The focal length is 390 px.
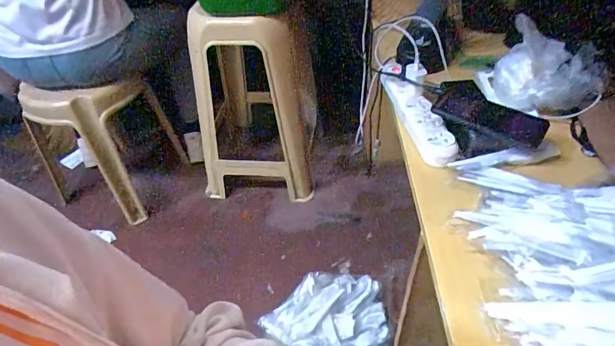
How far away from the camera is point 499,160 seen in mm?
577

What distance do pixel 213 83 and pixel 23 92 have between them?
50.1cm

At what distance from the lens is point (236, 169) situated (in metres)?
1.271

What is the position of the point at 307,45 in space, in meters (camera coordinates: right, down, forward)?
(0.001, -0.341, 1.051)

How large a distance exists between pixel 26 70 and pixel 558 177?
1.208 metres

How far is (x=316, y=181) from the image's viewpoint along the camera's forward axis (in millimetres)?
1308

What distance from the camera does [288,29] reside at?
3.170 ft

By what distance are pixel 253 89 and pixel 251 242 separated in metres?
0.501

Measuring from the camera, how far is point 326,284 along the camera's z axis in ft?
3.319

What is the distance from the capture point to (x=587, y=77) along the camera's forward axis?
617mm

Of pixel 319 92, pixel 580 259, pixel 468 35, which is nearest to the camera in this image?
pixel 580 259

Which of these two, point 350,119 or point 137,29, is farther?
point 350,119

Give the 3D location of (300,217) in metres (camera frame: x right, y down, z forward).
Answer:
(-0.023, 0.145, 1.272)

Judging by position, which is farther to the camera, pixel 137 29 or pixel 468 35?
pixel 137 29

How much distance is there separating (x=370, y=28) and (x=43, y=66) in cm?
82.4

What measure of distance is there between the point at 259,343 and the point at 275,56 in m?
0.880

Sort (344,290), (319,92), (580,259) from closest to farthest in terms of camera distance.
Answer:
1. (580,259)
2. (344,290)
3. (319,92)

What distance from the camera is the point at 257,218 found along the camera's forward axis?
4.306 feet

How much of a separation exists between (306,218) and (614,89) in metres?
0.860

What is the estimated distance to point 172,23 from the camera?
112.9 cm

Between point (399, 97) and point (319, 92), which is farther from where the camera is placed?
point (319, 92)

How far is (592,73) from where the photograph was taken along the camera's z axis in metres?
0.615

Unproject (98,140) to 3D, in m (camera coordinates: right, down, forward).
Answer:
(-0.582, -0.091, 1.098)
